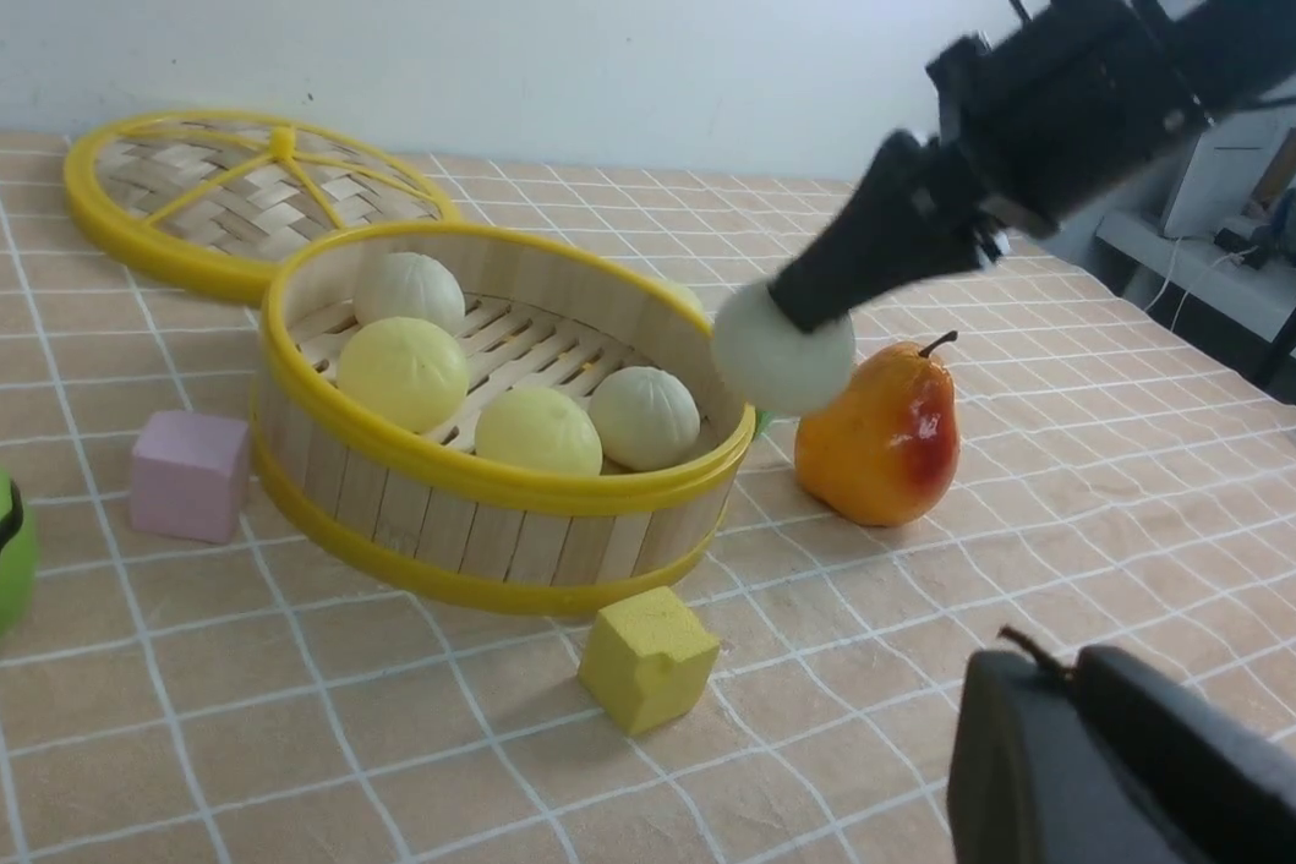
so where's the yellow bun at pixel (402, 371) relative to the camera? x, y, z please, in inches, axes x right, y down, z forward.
[-3.6, -1.4, 18.1]

